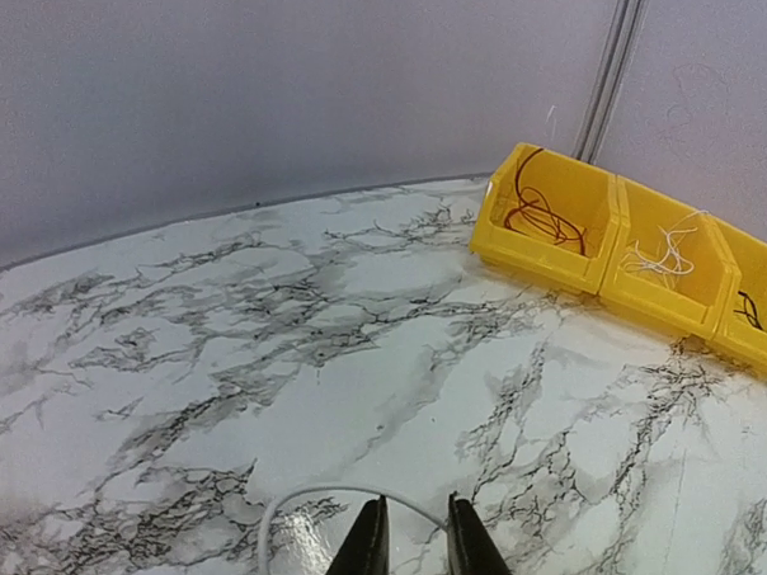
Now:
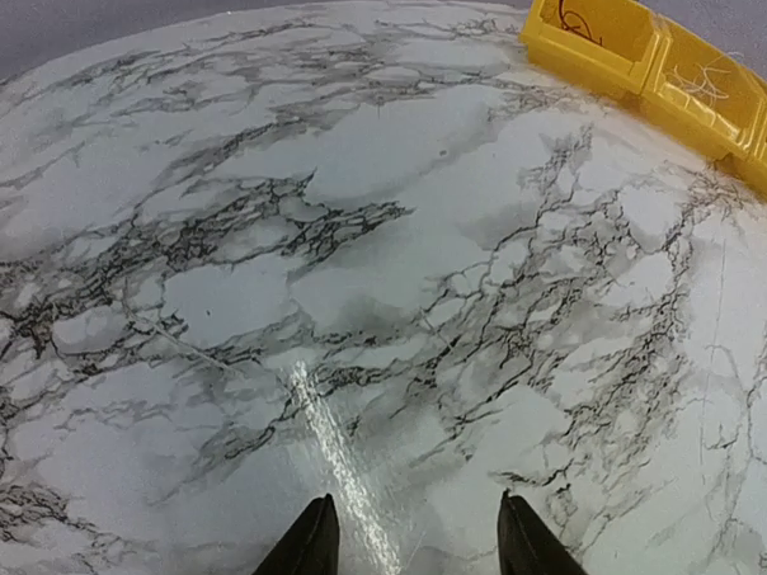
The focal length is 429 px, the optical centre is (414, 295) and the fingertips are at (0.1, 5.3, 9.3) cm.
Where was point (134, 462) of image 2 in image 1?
out of view
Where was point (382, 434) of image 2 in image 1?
out of view
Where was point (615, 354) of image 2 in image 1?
out of view
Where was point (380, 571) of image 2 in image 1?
out of view
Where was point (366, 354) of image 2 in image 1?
out of view
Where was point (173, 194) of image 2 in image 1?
[128, 481]
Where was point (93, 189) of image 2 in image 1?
[58, 459]
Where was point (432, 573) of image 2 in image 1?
out of view
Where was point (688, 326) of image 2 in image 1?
out of view
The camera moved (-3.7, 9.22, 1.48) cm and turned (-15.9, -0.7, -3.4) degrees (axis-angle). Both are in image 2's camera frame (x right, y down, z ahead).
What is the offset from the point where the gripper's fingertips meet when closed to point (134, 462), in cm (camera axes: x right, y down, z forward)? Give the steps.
Same point in image 1: out of view, so can't triangulate
Depth by eye ~ 12.5 cm
Right of the camera ~ -10.2 cm
Down from the camera ~ 6.1 cm
Offset = (right, down, depth) - fingertips = (-10.2, 6.1, 12.5) - (0.1, 5.3, 9.3) = (-10.3, 0.8, 3.2) cm
Between the fingers? no
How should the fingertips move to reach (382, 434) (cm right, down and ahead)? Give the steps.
Same point in image 1: out of view, so can't triangulate
Depth by eye ~ 15.1 cm
Right of the camera ~ -1.1 cm
Down from the camera ~ 5.1 cm
Offset = (right, down, depth) - fingertips = (-1.1, 5.1, 15.1) - (0.1, 5.3, 9.3) = (-1.2, -0.2, 5.8) cm
Between the fingers? no
